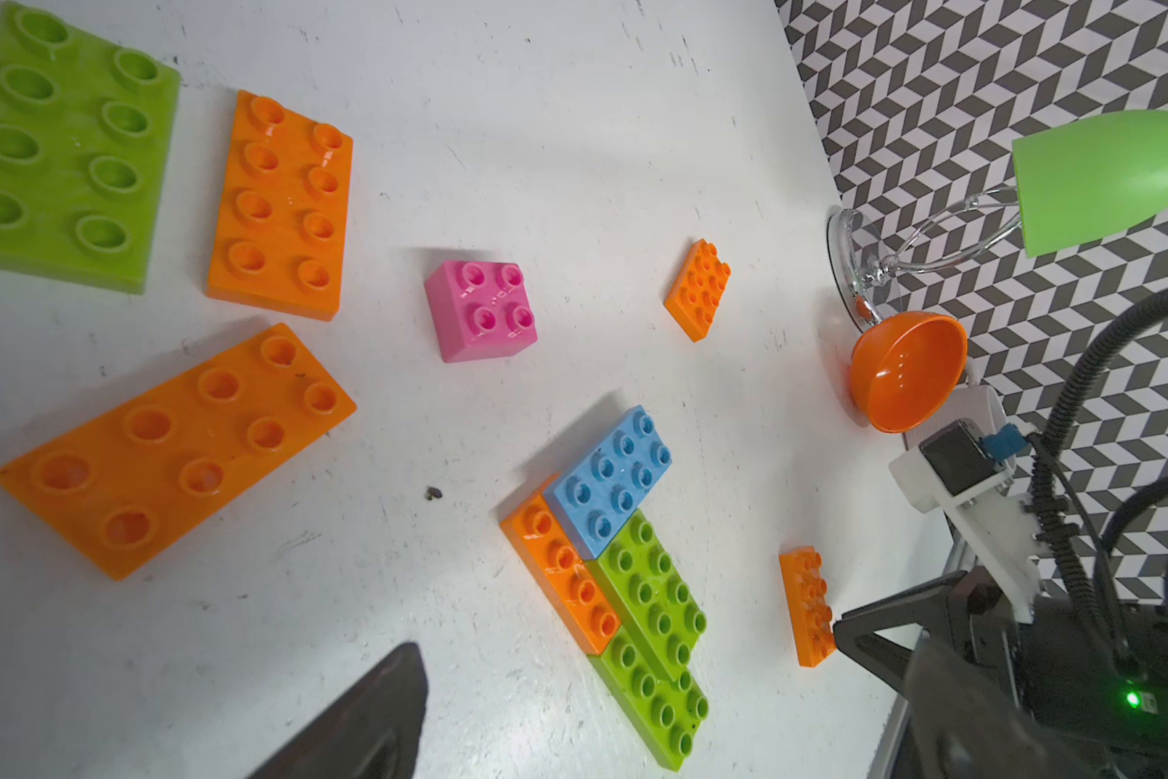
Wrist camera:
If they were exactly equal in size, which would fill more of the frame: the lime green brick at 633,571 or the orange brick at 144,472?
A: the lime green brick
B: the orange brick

B

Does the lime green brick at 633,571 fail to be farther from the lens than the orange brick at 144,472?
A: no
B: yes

A

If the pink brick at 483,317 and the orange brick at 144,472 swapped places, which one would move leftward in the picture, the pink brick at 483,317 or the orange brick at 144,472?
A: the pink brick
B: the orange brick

A

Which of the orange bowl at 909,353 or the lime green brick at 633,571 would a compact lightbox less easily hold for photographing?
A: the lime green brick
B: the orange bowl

B

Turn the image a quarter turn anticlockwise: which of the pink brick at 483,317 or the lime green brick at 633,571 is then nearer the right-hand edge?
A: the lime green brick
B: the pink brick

A

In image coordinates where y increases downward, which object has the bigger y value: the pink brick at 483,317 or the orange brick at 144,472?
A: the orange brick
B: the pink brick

A

